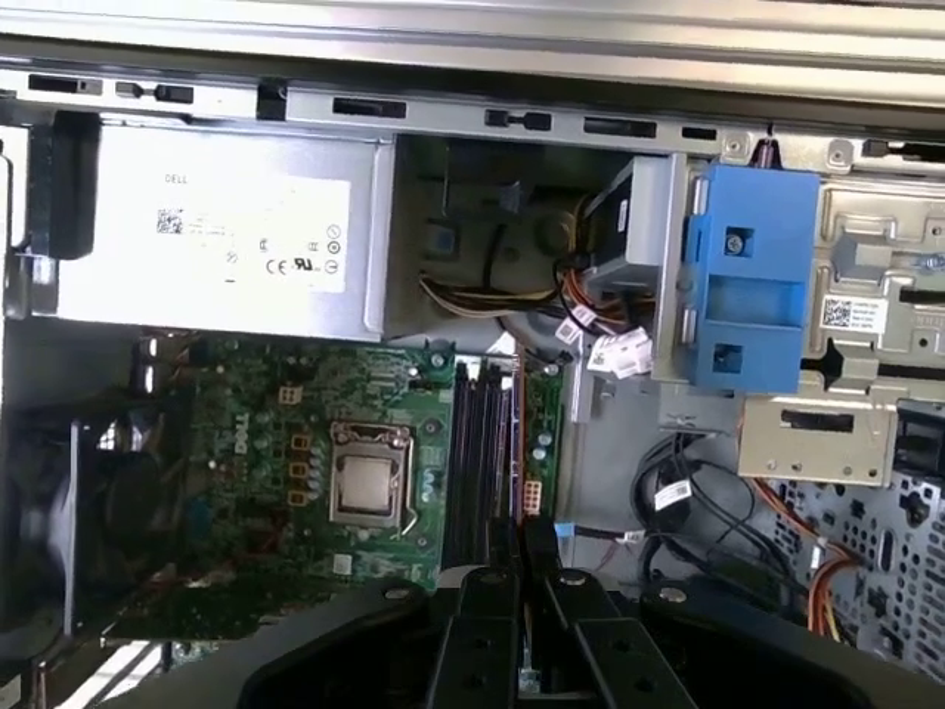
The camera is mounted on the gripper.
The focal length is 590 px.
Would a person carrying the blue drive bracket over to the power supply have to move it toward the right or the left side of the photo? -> Left
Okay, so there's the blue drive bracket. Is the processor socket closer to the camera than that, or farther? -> Farther
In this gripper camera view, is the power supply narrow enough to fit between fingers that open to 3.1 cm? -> No
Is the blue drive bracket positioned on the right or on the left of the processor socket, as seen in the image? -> Right
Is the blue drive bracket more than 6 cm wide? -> No
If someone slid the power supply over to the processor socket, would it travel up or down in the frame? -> Down
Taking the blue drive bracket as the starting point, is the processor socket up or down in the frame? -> Down
